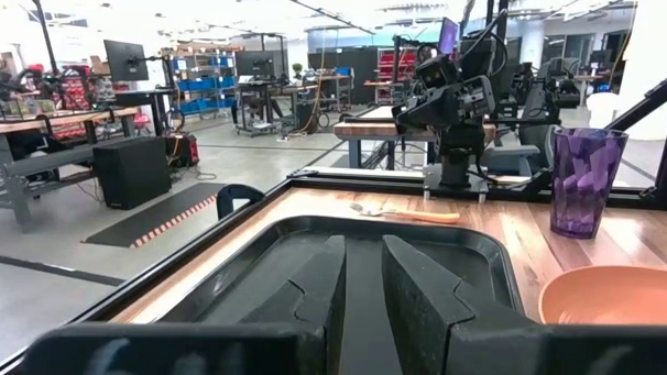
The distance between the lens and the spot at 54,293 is 1.97 metres.
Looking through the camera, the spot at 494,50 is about 0.60 metres away.
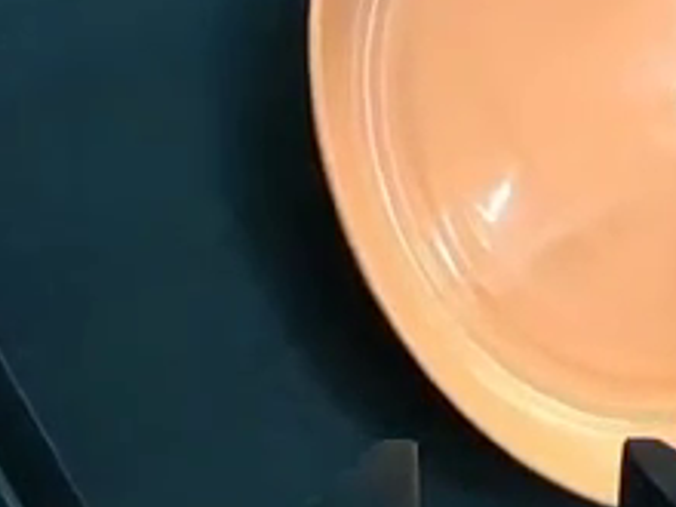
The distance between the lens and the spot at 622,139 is 0.32 metres.
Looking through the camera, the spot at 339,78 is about 0.26 metres away.
